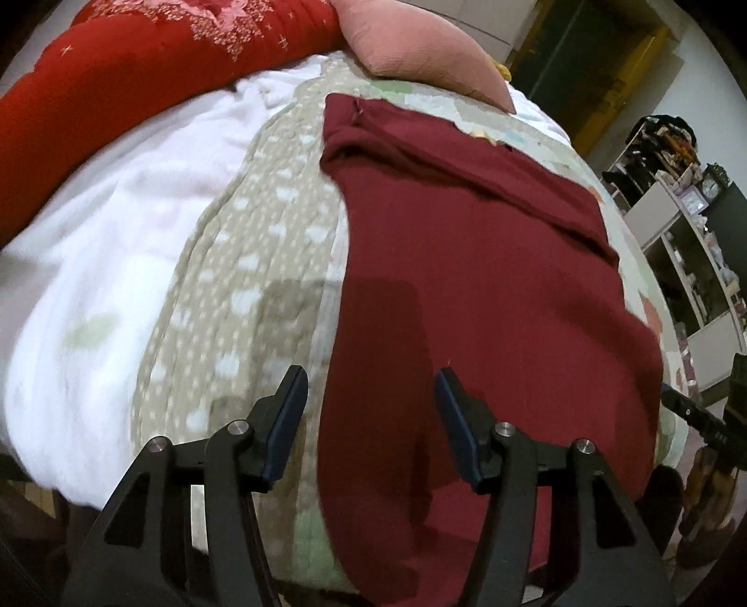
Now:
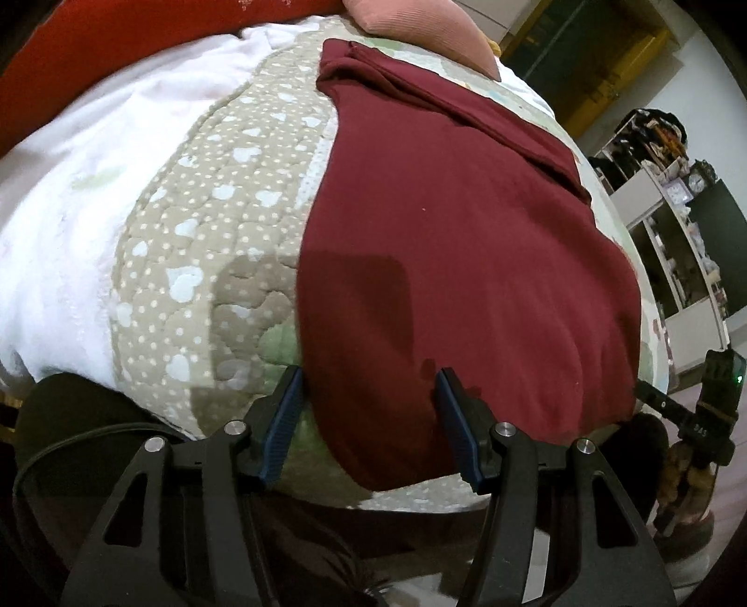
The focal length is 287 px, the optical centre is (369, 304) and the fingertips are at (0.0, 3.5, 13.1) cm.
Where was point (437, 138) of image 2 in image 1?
[460, 225]
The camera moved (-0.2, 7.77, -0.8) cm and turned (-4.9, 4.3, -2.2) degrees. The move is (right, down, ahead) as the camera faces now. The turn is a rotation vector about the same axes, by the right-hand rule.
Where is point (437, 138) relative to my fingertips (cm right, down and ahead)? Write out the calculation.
Match in image 1: (460, 225)
Lens distortion: too large to triangulate
Depth ≈ 21.9 cm
Right of the camera ≈ 6.0 cm
Down from the camera ≈ -14.8 cm
Offset = (right, down, depth) - fingertips = (6.0, -14.8, 21.9) - (0.0, 3.5, 13.1) = (6.0, -18.3, 8.8) cm
Between the fingers? no
